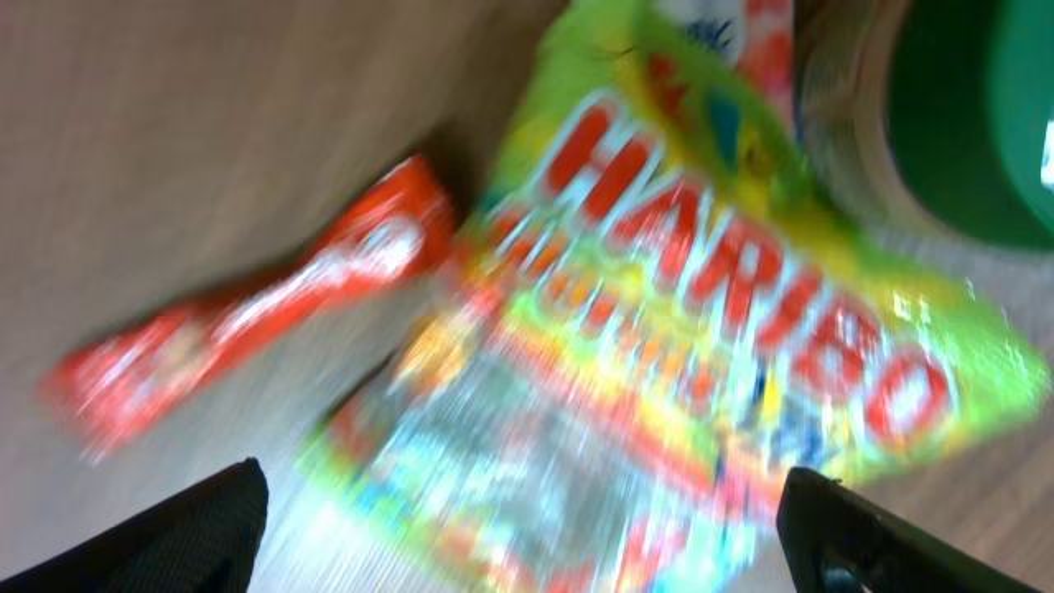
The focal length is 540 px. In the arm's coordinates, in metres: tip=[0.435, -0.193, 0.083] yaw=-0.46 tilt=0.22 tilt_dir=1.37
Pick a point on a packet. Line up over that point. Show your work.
Packet: pixel (116, 386)
Where the gripper would land: (538, 339)
Error right in the image ≈ -0.155 m
Error up in the image ≈ -0.021 m
Image right, in the arm's axes = (cos(yaw), sin(yaw)) = (cos(-0.46), sin(-0.46)) = (0.896, -0.444)
Image up, in the arm's axes = (-sin(yaw), cos(yaw)) = (0.444, 0.896)
Move = error right * image right + error up * image up = -0.155 * (0.896, -0.444) + (-0.021) * (0.444, 0.896) = (-0.148, 0.050) m
Goal = tip + move = (0.435, -0.193) + (-0.148, 0.050) = (0.287, -0.143) m
Distance to move = sqrt((-0.148)^2 + 0.050^2) = 0.156 m
Lined up before moving (within 0.02 m)? 0.156 >= 0.02, so no
